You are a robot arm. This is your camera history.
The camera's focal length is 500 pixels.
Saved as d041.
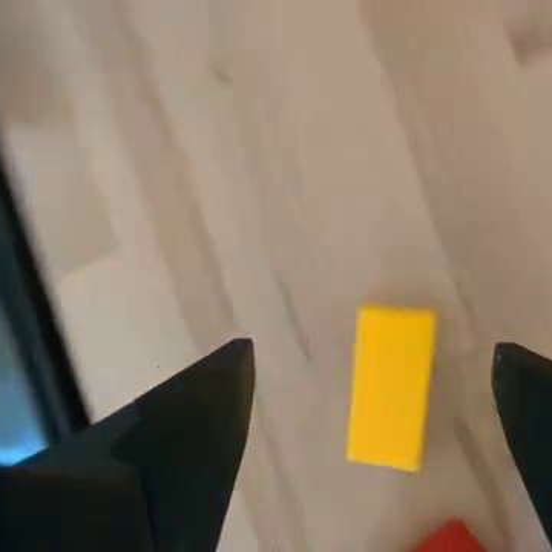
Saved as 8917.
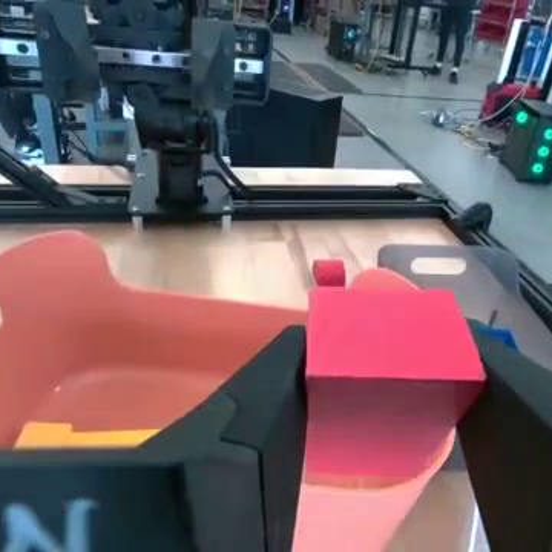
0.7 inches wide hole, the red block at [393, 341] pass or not No
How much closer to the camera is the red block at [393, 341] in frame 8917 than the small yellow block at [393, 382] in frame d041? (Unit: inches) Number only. 3.9
